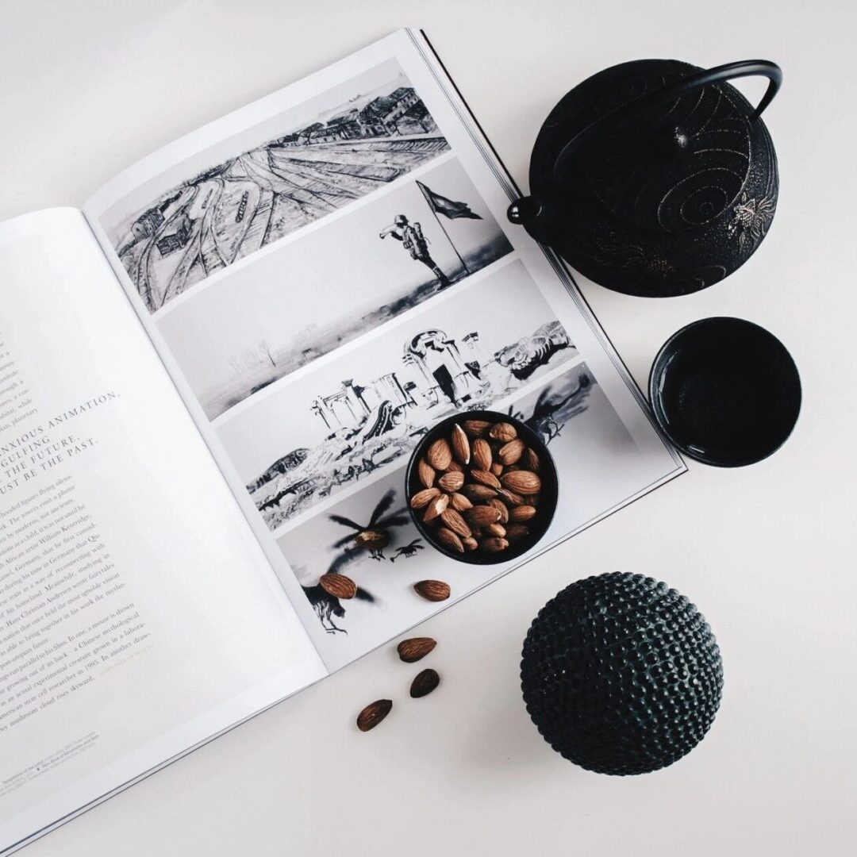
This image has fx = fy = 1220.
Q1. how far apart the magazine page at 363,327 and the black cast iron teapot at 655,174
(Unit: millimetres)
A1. 178 mm

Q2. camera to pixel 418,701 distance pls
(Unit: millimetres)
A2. 668 mm

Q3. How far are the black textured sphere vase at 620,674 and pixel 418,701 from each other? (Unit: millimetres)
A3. 133 mm

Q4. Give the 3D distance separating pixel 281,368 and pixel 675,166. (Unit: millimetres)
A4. 234 mm

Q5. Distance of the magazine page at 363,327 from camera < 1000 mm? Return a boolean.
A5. true

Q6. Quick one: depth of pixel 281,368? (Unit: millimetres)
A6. 666 mm

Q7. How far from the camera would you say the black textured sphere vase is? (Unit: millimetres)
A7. 583 mm

